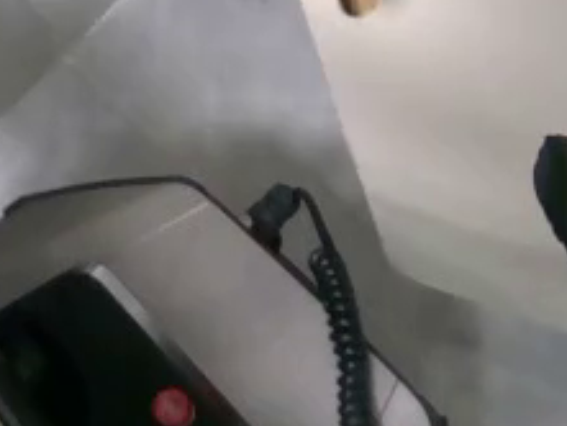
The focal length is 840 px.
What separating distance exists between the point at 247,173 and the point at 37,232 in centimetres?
30.8

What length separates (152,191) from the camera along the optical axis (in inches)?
24.22

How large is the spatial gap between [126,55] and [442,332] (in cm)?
46.7

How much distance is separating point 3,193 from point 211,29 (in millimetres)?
312

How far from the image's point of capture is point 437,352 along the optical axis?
799mm

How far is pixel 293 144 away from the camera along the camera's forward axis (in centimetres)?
88.9

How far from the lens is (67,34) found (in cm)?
93.1

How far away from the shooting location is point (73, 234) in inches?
24.33

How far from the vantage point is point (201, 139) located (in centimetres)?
91.7

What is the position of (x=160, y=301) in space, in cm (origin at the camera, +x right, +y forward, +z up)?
(-8.9, 59.4, -6.3)

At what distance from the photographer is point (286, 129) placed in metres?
0.894

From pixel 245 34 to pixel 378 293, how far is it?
32.3 centimetres

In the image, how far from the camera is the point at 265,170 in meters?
0.889

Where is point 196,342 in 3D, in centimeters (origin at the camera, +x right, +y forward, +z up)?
(-6.2, 58.0, -8.9)

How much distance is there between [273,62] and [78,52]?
240mm

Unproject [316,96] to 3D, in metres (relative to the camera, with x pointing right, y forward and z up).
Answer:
(0.032, 0.893, 0.123)

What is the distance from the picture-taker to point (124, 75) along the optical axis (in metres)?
0.960
